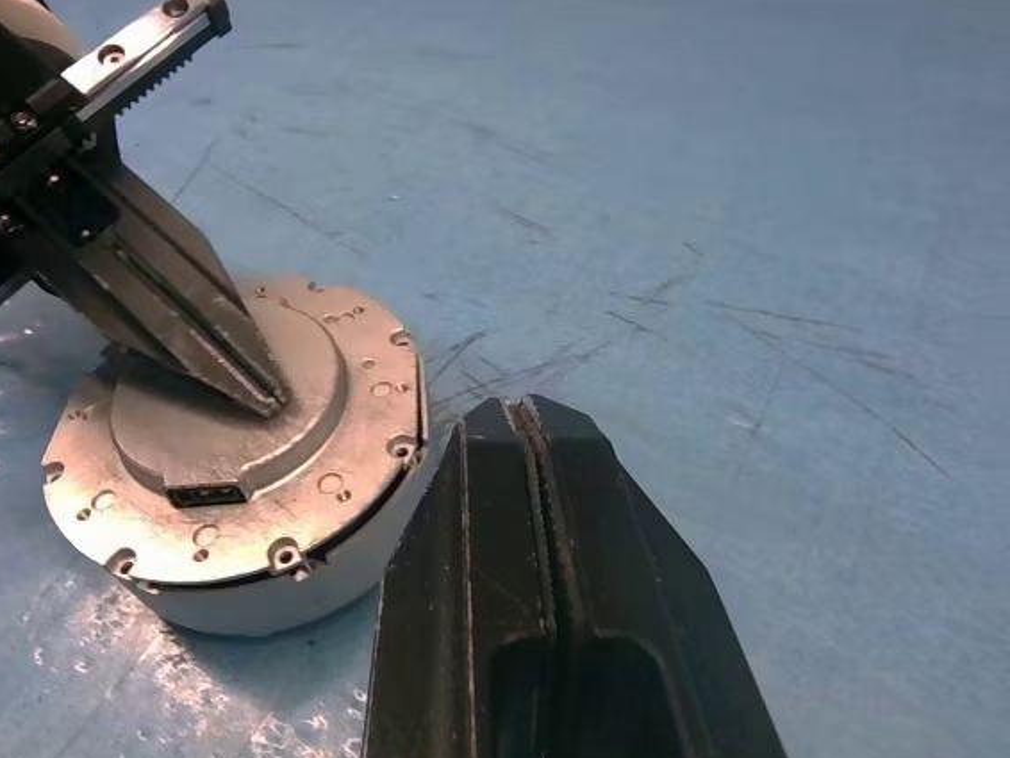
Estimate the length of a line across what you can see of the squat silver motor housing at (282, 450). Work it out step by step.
Actual size ≈ 8.5 cm
Endpoints: (96, 561), (422, 368)
Size in pixels = √((422 − 96)² + (561 − 368)²) = 379 px
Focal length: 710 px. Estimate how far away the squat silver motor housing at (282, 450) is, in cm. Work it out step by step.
Distance from the camera = focal length × actual size ÷ size in pixels = 710 × 8.5 ÷ 379 = 15.9 cm
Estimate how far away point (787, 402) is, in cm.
21.3
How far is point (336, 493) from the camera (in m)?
0.15
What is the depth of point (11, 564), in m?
0.20
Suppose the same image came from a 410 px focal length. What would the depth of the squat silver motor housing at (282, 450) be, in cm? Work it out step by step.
Distance from the camera = focal length × actual size ÷ size in pixels = 410 × 8.5 ÷ 379 = 9.2 cm
